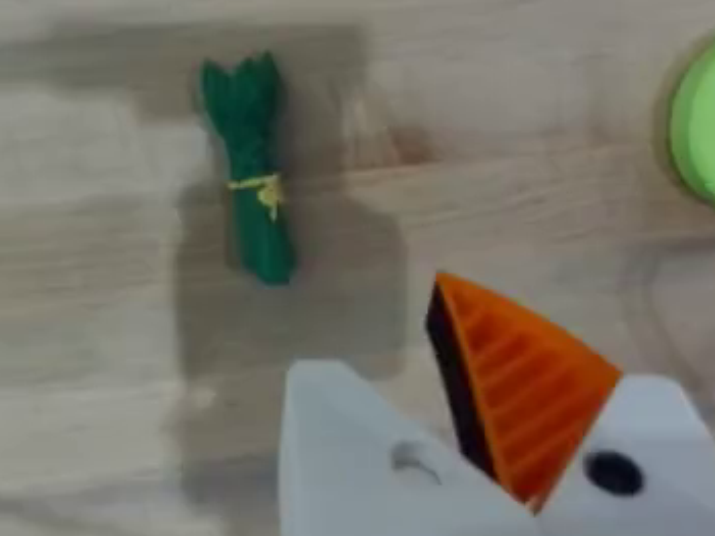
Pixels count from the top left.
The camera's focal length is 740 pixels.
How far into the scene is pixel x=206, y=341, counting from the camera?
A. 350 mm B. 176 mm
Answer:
A
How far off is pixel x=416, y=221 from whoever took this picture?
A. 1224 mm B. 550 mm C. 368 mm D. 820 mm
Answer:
C
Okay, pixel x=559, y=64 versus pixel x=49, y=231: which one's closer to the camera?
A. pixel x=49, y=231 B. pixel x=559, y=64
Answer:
A
